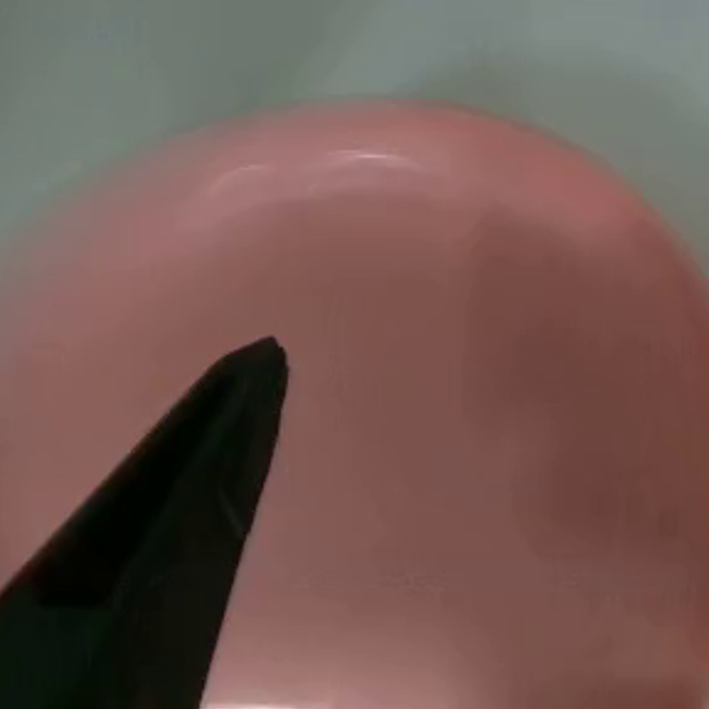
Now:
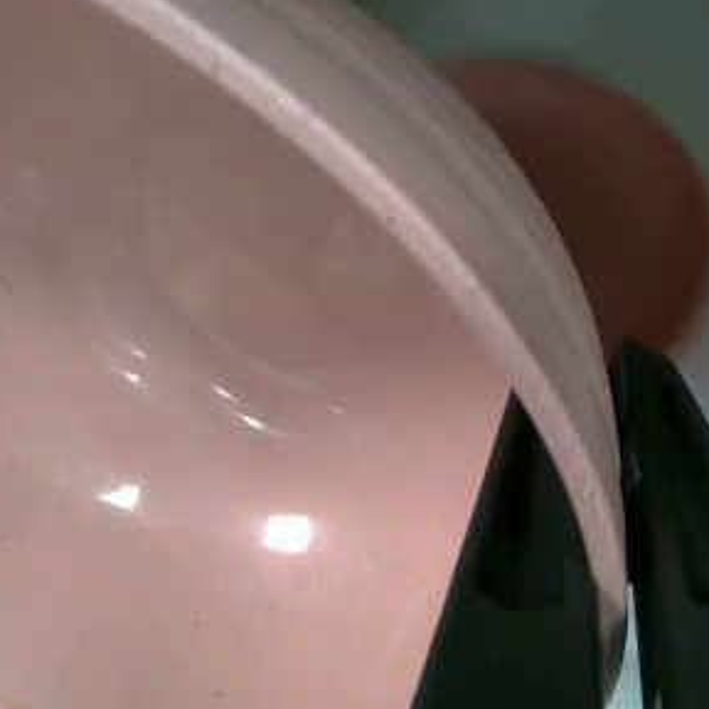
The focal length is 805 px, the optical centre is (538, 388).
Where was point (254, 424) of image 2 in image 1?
out of view
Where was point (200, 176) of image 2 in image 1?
out of view
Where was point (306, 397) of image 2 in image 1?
out of view
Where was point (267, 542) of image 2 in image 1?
out of view
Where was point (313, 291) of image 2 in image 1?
out of view
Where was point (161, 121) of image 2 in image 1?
out of view
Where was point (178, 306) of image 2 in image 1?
out of view
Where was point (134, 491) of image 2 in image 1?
out of view
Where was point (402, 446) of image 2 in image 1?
out of view
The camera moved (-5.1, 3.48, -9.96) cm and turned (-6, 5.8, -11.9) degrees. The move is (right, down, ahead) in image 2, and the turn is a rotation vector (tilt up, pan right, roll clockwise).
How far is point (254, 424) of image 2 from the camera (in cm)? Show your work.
Match in image 1: out of view, so can't triangulate
Depth by eye ≈ 15.3 cm
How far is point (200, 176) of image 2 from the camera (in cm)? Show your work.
Match in image 1: out of view, so can't triangulate
Depth by eye ≈ 12.9 cm
